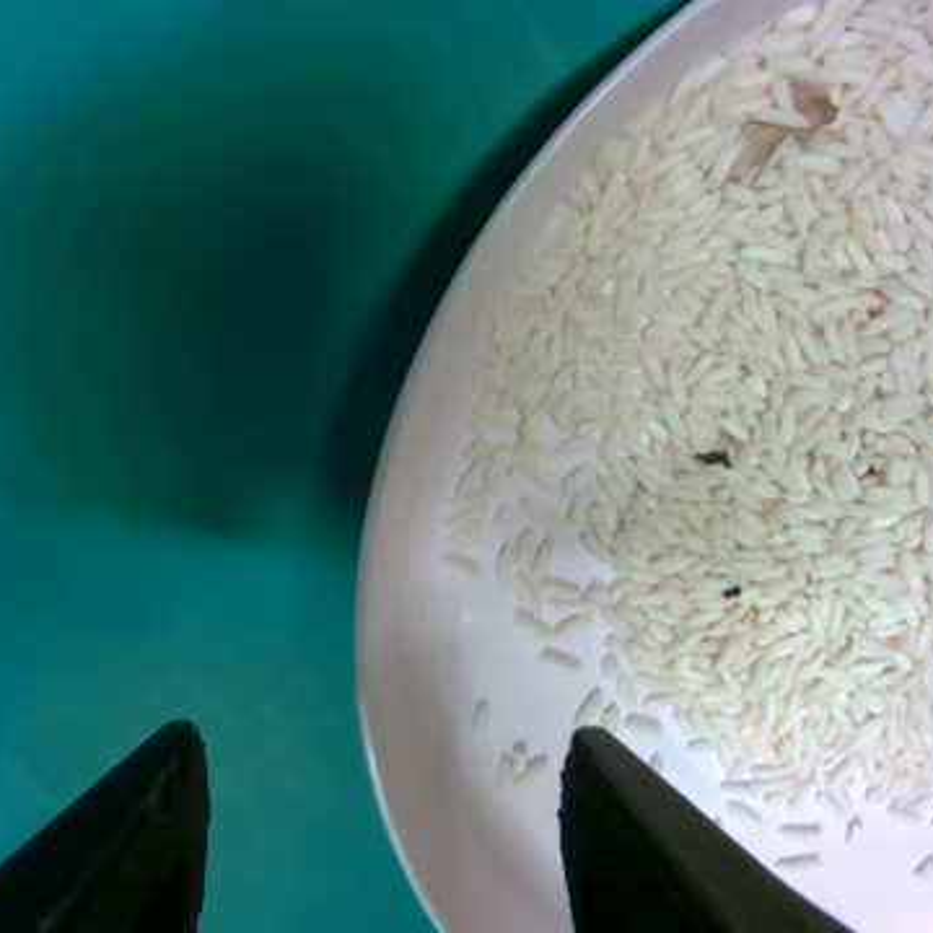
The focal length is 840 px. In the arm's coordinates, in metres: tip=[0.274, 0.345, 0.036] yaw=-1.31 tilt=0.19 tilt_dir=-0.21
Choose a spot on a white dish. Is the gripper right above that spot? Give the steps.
White dish: pixel (444, 659)
Where the gripper would land: (361, 631)
Offset right in the image ≈ 0.012 m
Offset up in the image ≈ -0.002 m
Image right, in the arm's axes = (cos(yaw), sin(yaw)) = (cos(-1.31), sin(-1.31)) = (0.258, -0.966)
Image up, in the arm's axes = (-sin(yaw), cos(yaw)) = (0.966, 0.258)
Move = offset right × image right + offset up × image up = 0.012 × (0.258, -0.966) + (-0.002) × (0.966, 0.258) = (0.001, -0.012) m
Goal = tip + move = (0.274, 0.345) + (0.001, -0.012) = (0.275, 0.333) m
Distance to move = √(0.001² + (-0.012)²) = 0.012 m
Lined up (within 0.02 m)? 0.012 < 0.02, so yes
